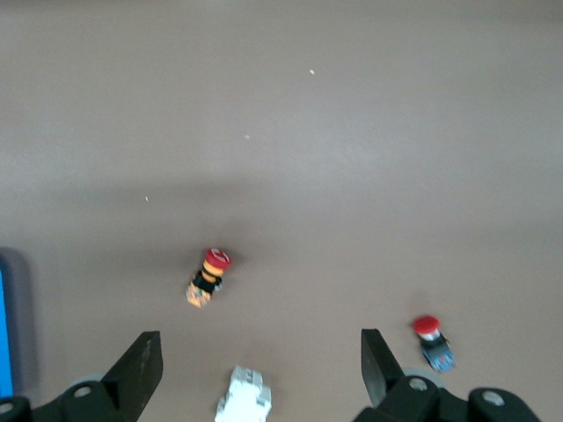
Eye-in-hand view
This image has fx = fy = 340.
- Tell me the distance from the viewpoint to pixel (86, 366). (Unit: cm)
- 50.8 centimeters
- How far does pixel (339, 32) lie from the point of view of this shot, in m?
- 0.468 meters
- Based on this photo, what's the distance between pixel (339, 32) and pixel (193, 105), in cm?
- 22.7 centimeters
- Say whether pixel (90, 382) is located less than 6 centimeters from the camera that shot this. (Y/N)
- N
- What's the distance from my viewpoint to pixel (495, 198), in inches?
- 20.0 inches
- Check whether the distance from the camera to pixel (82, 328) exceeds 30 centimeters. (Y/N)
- Y
